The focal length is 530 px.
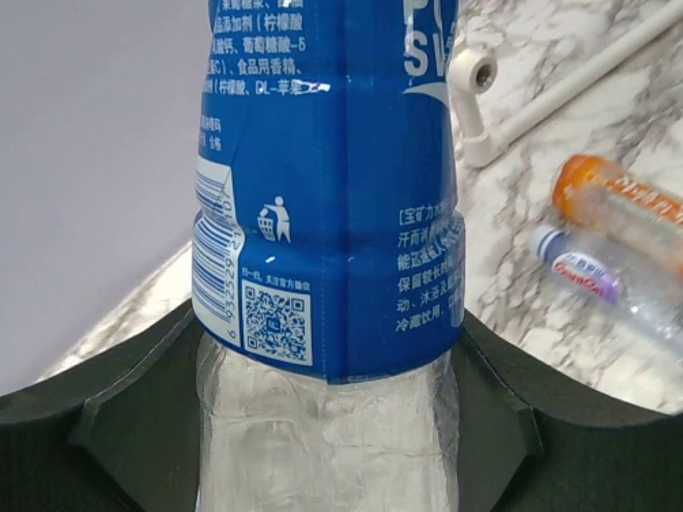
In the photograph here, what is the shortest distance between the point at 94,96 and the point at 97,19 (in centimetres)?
8.1

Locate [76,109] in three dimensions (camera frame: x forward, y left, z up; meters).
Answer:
(0.588, 0.294, 0.163)

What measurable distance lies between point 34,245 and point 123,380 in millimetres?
628

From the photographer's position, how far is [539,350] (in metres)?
0.475

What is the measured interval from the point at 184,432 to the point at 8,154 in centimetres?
57.5

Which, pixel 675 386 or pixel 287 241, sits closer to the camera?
pixel 287 241

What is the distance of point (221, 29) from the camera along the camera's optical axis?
8.5cm

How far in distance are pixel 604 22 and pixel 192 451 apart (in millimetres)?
803

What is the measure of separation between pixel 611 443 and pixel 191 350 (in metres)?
0.089

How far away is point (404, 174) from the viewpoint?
0.085m

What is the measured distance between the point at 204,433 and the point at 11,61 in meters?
0.561

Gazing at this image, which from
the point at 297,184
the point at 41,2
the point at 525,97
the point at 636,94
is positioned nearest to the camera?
the point at 297,184

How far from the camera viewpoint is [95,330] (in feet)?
2.311

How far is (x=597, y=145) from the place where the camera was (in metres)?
0.590

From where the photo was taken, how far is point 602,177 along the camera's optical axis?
49.1 cm

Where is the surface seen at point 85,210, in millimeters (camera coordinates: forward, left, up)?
(643, 309, 55)

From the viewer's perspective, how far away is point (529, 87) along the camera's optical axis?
0.687 meters

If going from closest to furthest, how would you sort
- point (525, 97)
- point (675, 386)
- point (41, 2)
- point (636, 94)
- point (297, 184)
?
point (297, 184) < point (675, 386) < point (41, 2) < point (636, 94) < point (525, 97)

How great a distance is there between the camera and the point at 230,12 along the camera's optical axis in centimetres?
8.4

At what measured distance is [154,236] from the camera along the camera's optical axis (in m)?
0.715

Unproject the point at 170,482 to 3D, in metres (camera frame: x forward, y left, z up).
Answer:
(0.105, 0.033, -0.044)

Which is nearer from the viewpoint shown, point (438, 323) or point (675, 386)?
point (438, 323)

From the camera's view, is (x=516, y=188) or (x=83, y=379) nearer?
(x=83, y=379)
